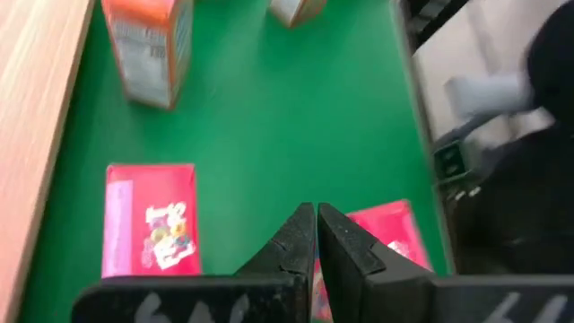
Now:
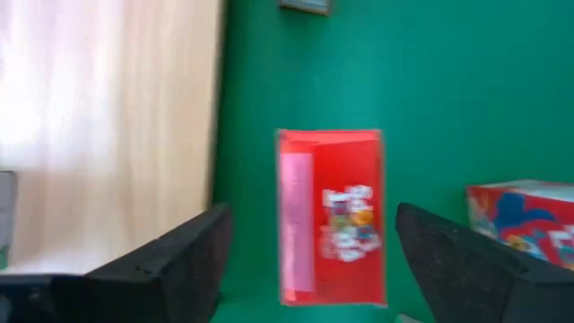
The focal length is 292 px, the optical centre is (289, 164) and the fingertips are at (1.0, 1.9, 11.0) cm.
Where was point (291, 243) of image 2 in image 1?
[113, 258]
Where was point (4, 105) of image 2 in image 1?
out of view
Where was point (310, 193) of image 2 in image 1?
[133, 212]
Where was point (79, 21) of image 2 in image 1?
out of view
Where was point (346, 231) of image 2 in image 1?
[164, 242]
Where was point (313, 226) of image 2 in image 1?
[135, 240]
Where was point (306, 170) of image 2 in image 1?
[130, 194]
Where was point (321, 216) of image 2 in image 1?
[144, 231]
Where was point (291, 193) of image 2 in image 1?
[115, 213]
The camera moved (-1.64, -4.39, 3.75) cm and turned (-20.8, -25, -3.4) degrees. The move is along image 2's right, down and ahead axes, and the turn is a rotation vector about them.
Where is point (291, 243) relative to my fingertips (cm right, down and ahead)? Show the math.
Same point in image 1: (113, 258)
Lens distortion: small
With the camera's turn undone = (113, 258) rotated by (20.8, 25, 3.4) degrees = (261, 137)
Shift in y = 137 − 243 = -106 px
Pixels from centre = 137 − 164 = -27 px
Depth = (focal length × move down − pixels from centre × move ahead) / shift = (292 × (-4.39) − (-27) × 3.75) / (-106) = (-1281.88 − (-101.25)) / (-106) = -1180.63 / (-106) = 11.1 cm
Right of the camera = (x − centre x) × depth / focal length = (291 − 289) × 11.1 / 292 = 0.1 cm
Down from the camera = (y − centre y) × depth / focal length = (243 − 164) × 11.1 / 292 = 3.0 cm
From the fingertips = (right, down, depth) − fingertips = (0.1, 3.0, 11.1) − (1.0, 1.9, 11.0) = (-0.9, 1.1, 0.1) cm
Would the fingertips close on that exact spot? maybe
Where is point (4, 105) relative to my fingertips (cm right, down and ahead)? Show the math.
Same point in image 1: out of view, so can't triangulate
Depth ≈ 20.2 cm
Right of the camera ≈ -20.0 cm
Down from the camera ≈ -4.1 cm
From the fingertips = (right, down, depth) − fingertips = (-20.0, -4.1, 20.2) − (1.0, 1.9, 11.0) = (-21.0, -6.0, 9.2) cm
Would the fingertips close on that exact spot? no
